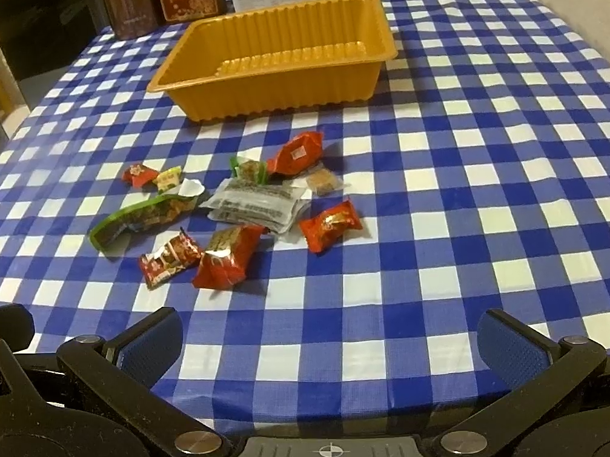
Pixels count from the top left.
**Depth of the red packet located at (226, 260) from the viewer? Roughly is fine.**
32 cm

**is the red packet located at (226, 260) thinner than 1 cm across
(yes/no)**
no

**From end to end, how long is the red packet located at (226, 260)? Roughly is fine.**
5 cm

